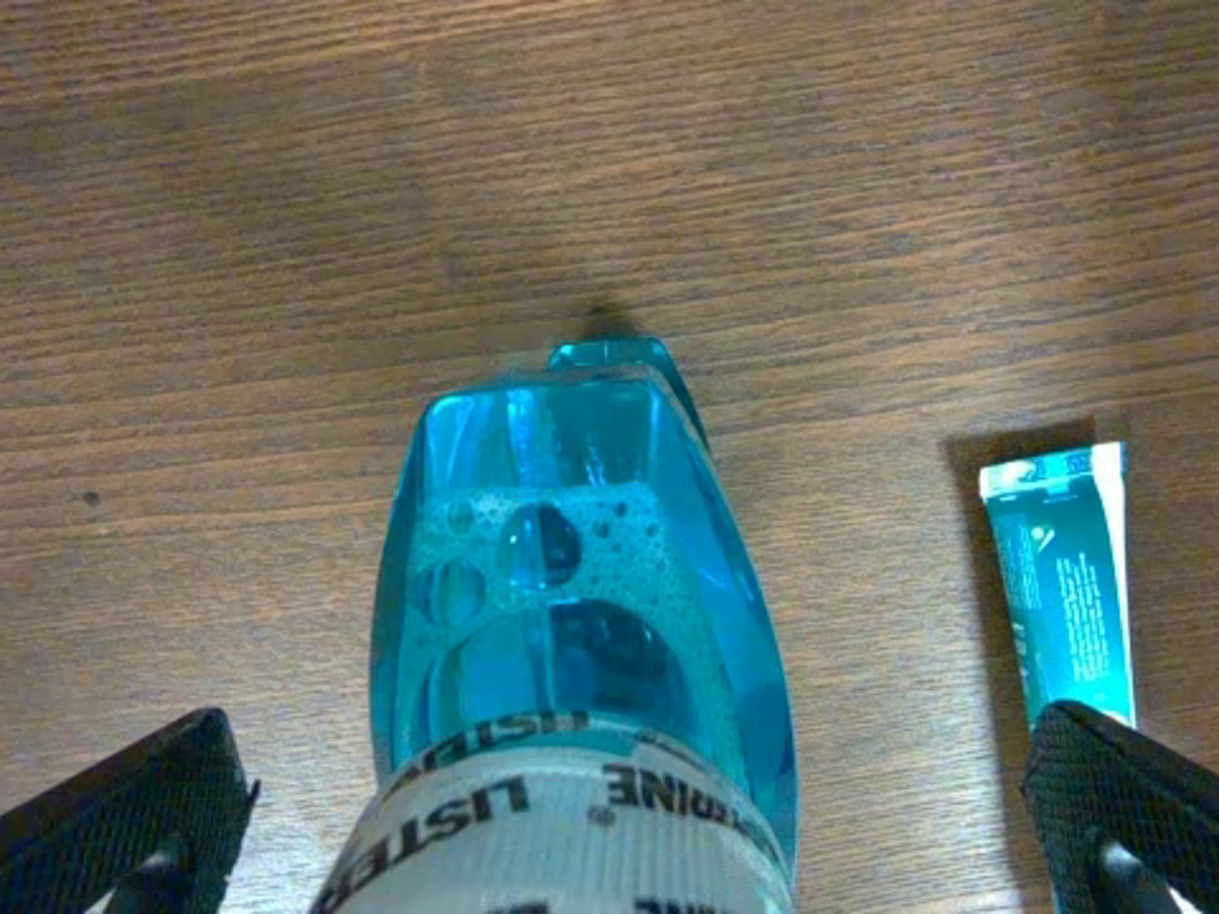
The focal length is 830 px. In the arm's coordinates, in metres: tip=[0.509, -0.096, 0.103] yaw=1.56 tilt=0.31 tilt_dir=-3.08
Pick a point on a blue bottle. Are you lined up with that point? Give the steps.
Blue bottle: pixel (572, 605)
Going straight down, the gripper lands at: (637, 743)
Offset right in the picture ≈ -0.008 m
Offset up in the picture ≈ 0.015 m
Picture right, in the arm's axes = (cos(yaw), sin(yaw)) = (cos(1.56), sin(1.56)) = (0.011, 1.000)
Picture up, in the arm's axes = (-sin(yaw), cos(yaw)) = (-1.000, 0.011)
Move = offset right × picture right + offset up × picture up = -0.008 × (0.011, 1.000) + 0.015 × (-1.000, 0.011) = (-0.015, -0.008) m
Target = tip + move = (0.509, -0.096) + (-0.015, -0.008) = (0.494, -0.104) m
Length of the move = √((-0.015)² + (-0.008)²) = 0.017 m
Lined up (within 0.02 m)? 0.017 < 0.02, so yes
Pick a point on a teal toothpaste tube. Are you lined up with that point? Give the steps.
Teal toothpaste tube: pixel (1052, 496)
Going straight down, the gripper lands at: (637, 743)
Offset right in the picture ≈ 0.093 m
Offset up in the picture ≈ 0.012 m
Picture right, in the arm's axes = (cos(yaw), sin(yaw)) = (cos(1.56), sin(1.56)) = (0.011, 1.000)
Picture up, in the arm's axes = (-sin(yaw), cos(yaw)) = (-1.000, 0.011)
Move = offset right × picture right + offset up × picture up = 0.093 × (0.011, 1.000) + 0.012 × (-1.000, 0.011) = (-0.011, 0.093) m
Target = tip + move = (0.509, -0.096) + (-0.011, 0.093) = (0.498, -0.003) m
Length of the move = √((-0.011)² + 0.093²) = 0.094 m
Lined up (within 0.02 m)? 0.094 ≥ 0.02, so no
